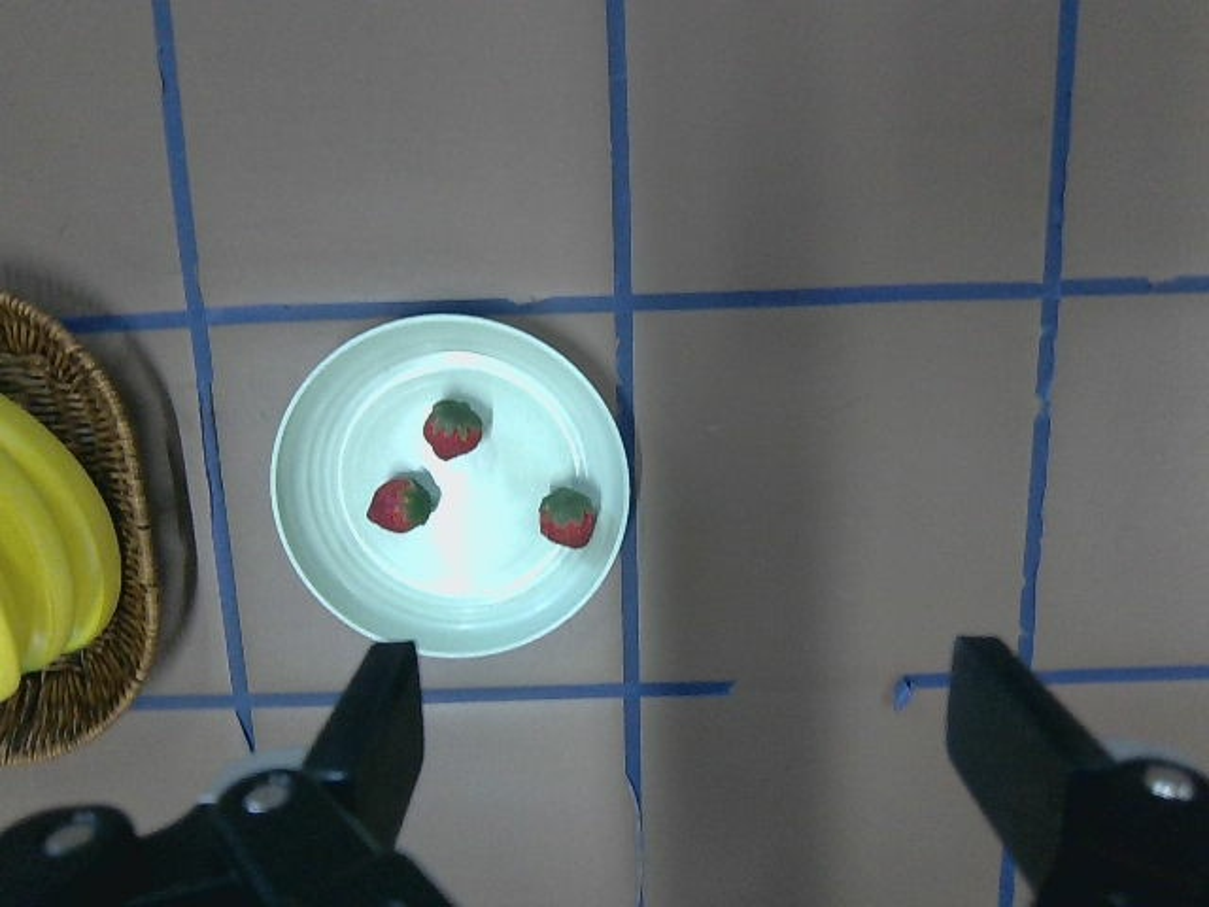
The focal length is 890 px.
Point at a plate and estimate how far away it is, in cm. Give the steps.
Position in the image: (342, 548)
Edge pixels: (278, 433), (622, 538)
Size in the image = sqrt((622 - 278)^2 + (538 - 433)^2) = 360 px
Physical size ≈ 19.9 cm
Distance from the camera = focal length * physical size / size in the image = 890 * 19.9 / 360 = 49.2 cm
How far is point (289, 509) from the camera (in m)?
0.50
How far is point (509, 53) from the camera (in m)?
0.47
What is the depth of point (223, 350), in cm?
49.9
